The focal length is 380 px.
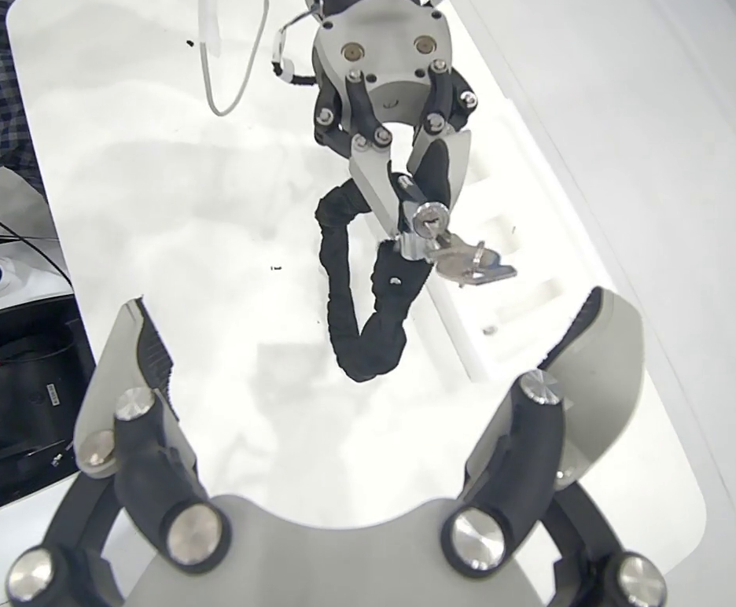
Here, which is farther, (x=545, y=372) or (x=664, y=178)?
(x=664, y=178)

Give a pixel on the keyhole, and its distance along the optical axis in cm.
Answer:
(429, 218), 17.5 cm

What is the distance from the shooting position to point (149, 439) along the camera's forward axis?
0.241 ft

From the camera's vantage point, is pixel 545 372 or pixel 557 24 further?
pixel 557 24

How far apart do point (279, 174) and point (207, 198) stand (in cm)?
8.8

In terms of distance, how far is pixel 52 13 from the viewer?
1.332 ft

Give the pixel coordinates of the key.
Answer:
[469,264]

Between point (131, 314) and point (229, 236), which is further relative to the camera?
point (229, 236)

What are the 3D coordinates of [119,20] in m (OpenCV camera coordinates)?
(-0.320, -0.361, 0.424)

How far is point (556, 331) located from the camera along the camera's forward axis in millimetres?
445

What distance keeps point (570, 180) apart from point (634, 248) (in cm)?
31.8

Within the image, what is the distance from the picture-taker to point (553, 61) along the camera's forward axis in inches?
52.28

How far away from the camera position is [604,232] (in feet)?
4.093

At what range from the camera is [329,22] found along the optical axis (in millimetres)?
190

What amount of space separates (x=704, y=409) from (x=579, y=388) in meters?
1.569

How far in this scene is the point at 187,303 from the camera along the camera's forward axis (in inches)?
15.71

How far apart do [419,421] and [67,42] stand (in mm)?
628

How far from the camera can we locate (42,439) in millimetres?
619

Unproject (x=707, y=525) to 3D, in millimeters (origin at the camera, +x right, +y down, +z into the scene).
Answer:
(1053, 692, 1145)
